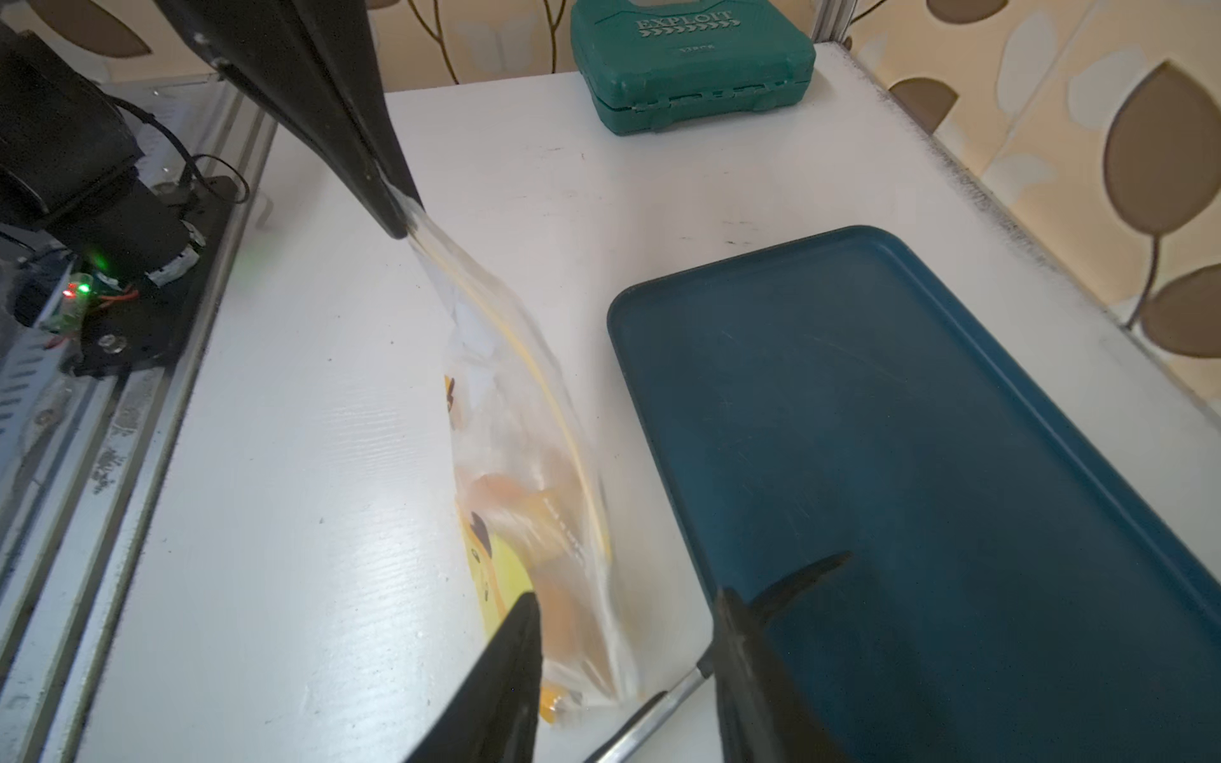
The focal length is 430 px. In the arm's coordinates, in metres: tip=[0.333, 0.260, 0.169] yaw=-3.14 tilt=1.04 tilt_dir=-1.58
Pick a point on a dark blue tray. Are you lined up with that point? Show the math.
Dark blue tray: pixel (1011, 629)
Going straight down, the gripper lands at: (613, 647)
Offset right in the image ~ 0.214 m
Offset up in the image ~ 0.010 m
Image right, in the arm's axes = (cos(yaw), sin(yaw)) = (cos(-3.14), sin(-3.14)) = (-1.000, -0.002)
Image up, in the arm's axes = (-sin(yaw), cos(yaw)) = (0.002, -1.000)
Move = offset right * image right + offset up * image up = 0.214 * (-1.000, -0.002) + 0.010 * (0.002, -1.000) = (-0.214, -0.010) m
Target = tip + move = (0.333, 0.260) + (-0.214, -0.010) = (0.119, 0.250) m
Length of the move = sqrt((-0.214)**2 + (-0.010)**2) = 0.214 m
Lined up (within 0.02 m)? 0.214 >= 0.02, so no
